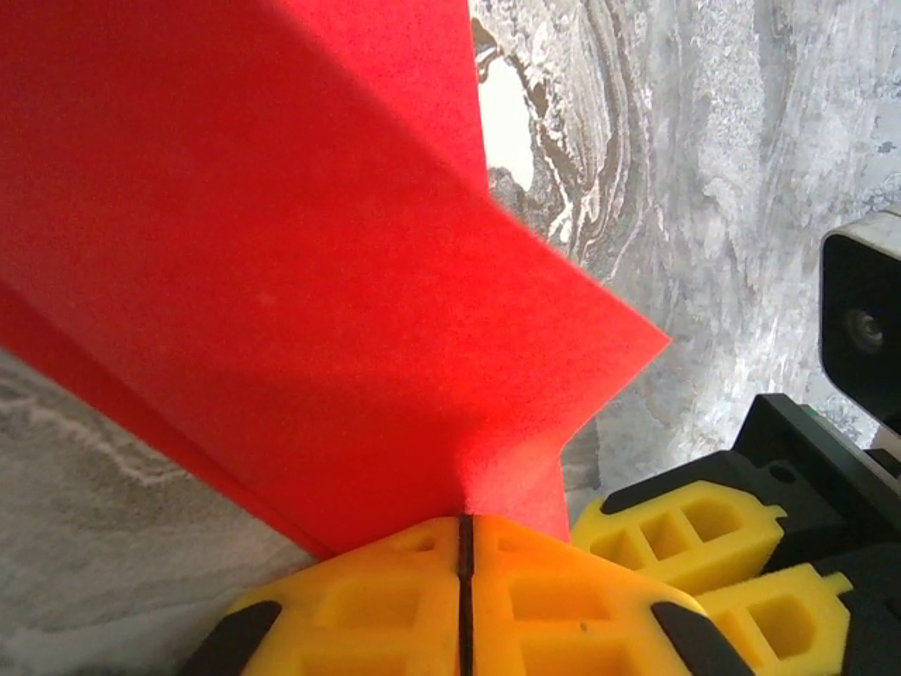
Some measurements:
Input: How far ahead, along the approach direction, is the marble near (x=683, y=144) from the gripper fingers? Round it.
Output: 3 inches
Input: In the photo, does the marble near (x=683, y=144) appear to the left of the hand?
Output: no
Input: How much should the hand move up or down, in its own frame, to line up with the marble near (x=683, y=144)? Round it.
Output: 2 inches up
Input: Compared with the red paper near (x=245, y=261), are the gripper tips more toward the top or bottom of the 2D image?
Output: bottom
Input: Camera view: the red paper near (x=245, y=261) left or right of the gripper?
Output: left
